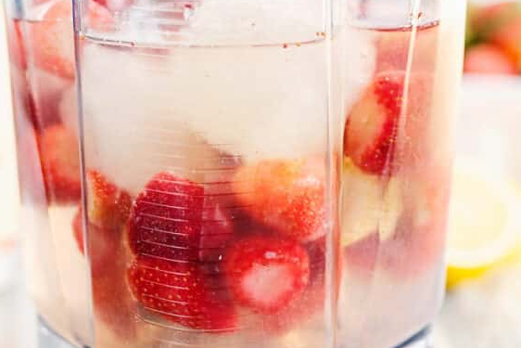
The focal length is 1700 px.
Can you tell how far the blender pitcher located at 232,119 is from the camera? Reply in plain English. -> The distance from the camera to the blender pitcher located at 232,119 is 54.2 cm.
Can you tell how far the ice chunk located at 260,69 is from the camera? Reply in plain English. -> The distance from the camera to the ice chunk located at 260,69 is 53.9 cm.
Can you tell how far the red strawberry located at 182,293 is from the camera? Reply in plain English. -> The distance from the camera to the red strawberry located at 182,293 is 55.4 cm.
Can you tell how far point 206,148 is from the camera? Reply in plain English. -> The distance from the camera to point 206,148 is 54.4 cm.
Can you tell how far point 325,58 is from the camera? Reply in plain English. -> The distance from the camera to point 325,58 is 54.6 cm.
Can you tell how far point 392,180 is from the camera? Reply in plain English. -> The distance from the camera to point 392,180 is 57.2 cm.
